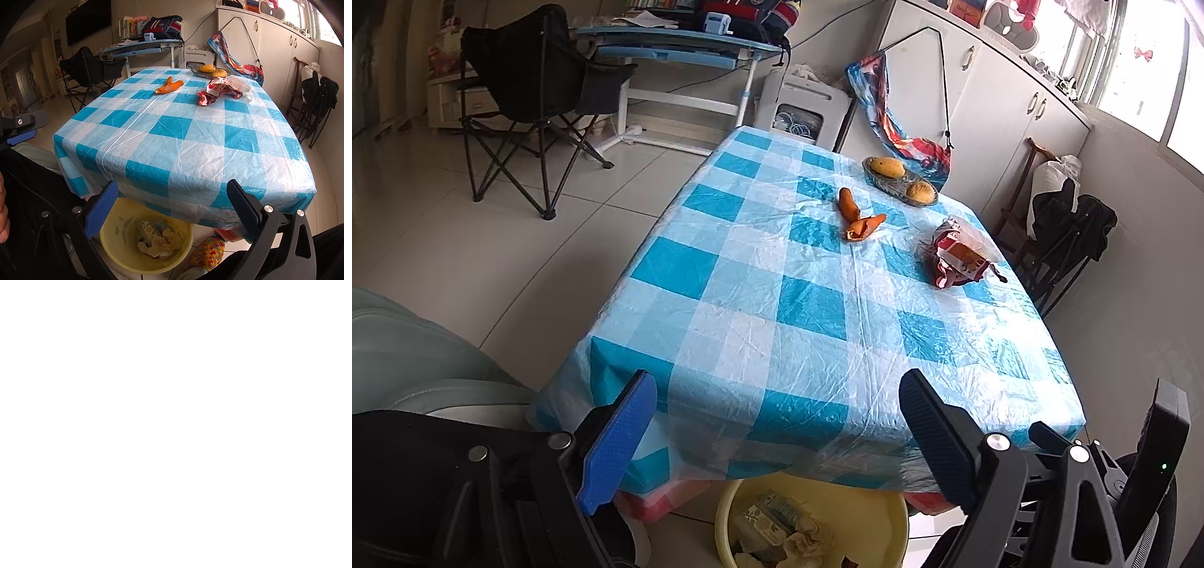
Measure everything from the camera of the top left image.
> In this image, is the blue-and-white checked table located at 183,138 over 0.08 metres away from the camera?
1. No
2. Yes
2
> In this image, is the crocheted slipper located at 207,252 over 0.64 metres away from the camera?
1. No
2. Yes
1
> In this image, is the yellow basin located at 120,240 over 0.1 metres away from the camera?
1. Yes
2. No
1
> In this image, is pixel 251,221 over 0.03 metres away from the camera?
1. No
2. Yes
2
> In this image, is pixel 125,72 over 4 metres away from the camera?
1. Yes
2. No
2
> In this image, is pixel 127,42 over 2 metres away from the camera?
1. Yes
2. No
2
